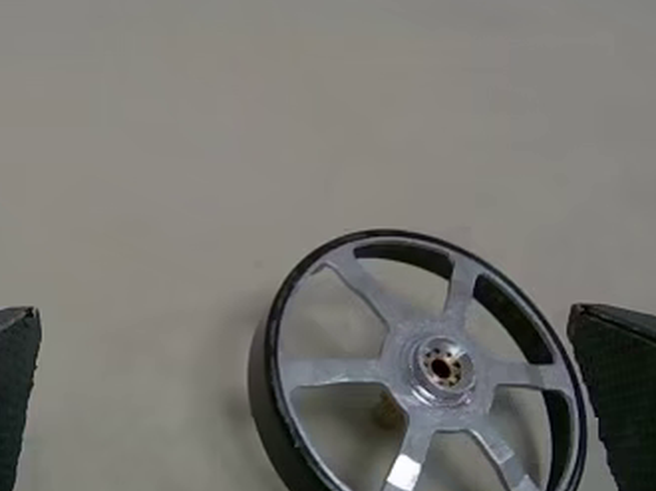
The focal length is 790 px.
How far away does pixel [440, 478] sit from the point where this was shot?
18.4 cm.
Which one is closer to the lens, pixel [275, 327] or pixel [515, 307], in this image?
Pixel [275, 327].
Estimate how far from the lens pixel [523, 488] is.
16.7 cm.
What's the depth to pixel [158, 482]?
16.4 cm.
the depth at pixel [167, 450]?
17.0 cm.
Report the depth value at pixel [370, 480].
17.4 cm.
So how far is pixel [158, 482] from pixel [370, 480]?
4.7 cm.
